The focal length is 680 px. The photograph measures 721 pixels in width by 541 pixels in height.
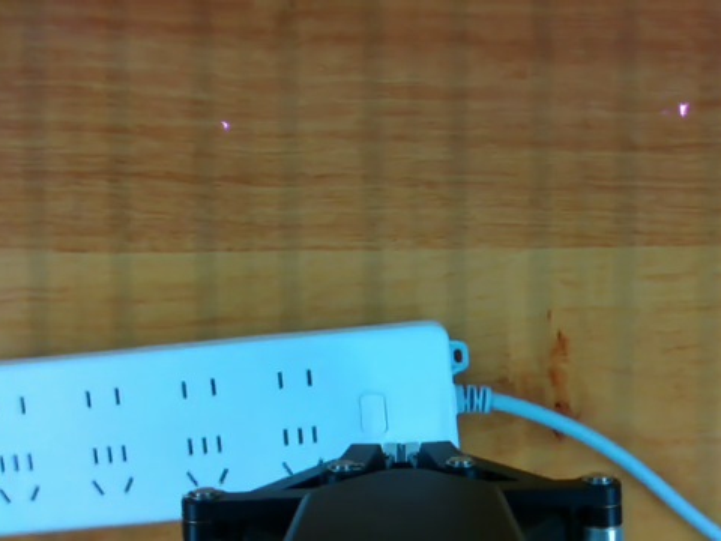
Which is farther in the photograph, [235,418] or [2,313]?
[2,313]

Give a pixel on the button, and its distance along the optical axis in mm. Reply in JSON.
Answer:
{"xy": [370, 414], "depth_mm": 301}

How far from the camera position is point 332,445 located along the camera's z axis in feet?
0.99

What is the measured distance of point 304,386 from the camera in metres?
0.30

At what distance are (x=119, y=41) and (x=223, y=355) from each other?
0.16 m

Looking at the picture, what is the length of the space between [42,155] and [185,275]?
87 millimetres

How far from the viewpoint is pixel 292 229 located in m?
0.33

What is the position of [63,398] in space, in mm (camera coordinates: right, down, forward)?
(-130, 56, 307)

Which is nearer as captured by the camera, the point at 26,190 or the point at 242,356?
the point at 242,356

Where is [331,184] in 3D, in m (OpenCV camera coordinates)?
(-0.014, -0.041, 0.325)

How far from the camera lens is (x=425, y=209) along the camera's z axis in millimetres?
323

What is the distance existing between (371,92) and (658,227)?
15.1 cm

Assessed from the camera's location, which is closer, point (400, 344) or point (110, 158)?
point (400, 344)

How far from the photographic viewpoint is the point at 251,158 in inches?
12.90

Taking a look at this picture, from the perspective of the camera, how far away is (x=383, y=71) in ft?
1.05

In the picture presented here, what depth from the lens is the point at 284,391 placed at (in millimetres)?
302

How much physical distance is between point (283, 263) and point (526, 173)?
0.12 m

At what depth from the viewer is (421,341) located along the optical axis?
11.78 inches
